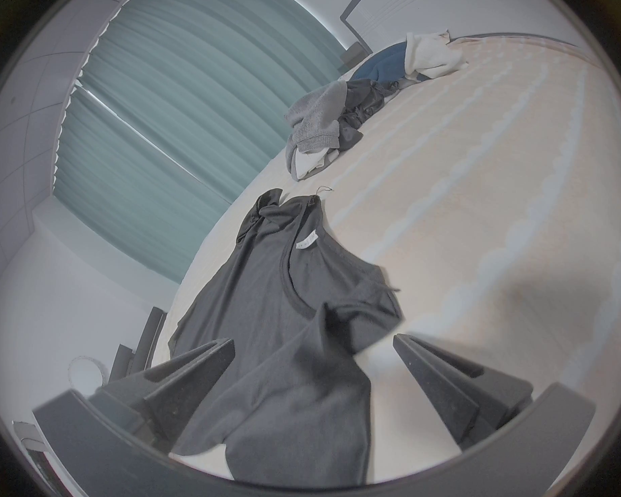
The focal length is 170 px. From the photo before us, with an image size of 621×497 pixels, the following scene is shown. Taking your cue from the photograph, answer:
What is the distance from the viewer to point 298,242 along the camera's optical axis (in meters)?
0.225

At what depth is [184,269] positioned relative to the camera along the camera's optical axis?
212.7cm

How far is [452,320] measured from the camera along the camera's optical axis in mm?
77

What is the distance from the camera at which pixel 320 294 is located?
6.18 inches

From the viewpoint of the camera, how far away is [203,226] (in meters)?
1.771

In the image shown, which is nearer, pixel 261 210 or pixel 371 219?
pixel 371 219

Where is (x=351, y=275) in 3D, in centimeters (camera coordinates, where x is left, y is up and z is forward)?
(-3.3, -2.2, 13.8)

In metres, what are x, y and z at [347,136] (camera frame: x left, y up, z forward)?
(-0.068, 0.208, 0.289)

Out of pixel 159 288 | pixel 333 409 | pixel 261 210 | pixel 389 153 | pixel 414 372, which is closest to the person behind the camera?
pixel 414 372

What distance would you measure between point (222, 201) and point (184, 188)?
425 millimetres

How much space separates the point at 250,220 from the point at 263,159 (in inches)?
51.98

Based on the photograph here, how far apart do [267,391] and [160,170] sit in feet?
6.756

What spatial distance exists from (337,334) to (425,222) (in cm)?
10.8

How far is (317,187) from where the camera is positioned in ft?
0.966

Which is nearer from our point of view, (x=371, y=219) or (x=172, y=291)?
(x=371, y=219)

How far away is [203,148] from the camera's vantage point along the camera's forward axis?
1286 millimetres

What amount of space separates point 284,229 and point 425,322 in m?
0.230

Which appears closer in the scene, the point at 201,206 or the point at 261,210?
the point at 261,210

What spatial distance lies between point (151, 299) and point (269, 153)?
7.797 ft

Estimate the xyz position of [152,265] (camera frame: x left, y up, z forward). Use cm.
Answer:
(224.9, -22.3, 196.1)

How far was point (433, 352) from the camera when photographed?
63 mm

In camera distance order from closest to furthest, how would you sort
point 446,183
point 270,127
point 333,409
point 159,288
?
point 333,409 < point 446,183 < point 270,127 < point 159,288

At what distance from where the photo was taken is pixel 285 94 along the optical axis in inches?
44.76
